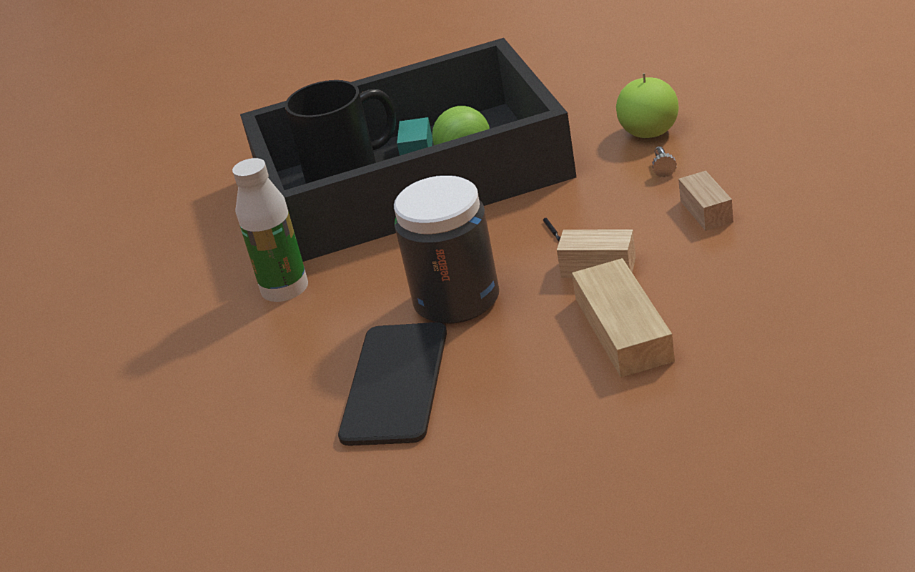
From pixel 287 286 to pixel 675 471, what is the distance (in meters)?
0.439

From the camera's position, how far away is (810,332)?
1.132 meters

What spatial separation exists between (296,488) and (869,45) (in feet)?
2.745

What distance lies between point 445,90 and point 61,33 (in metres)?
0.708

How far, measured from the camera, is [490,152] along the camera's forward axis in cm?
134.6

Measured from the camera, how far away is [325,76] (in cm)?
168.0

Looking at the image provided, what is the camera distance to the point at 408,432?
1102 millimetres

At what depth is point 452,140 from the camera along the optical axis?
134.1 cm

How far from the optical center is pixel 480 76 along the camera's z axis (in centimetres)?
151.1

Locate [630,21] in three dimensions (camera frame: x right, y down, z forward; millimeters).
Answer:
(208, -319, 1660)

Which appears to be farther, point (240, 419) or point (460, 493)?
point (240, 419)

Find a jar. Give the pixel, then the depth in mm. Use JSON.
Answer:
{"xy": [446, 249], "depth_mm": 1172}

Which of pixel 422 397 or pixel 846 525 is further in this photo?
pixel 422 397

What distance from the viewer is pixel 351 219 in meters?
1.340

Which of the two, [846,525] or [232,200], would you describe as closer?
[846,525]

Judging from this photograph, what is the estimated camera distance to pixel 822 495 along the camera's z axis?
0.983m

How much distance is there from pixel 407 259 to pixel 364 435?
0.564 feet

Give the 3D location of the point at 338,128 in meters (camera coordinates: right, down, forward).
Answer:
(-0.120, -0.159, 1.387)

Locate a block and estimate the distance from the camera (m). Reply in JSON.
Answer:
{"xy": [705, 200], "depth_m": 1.270}
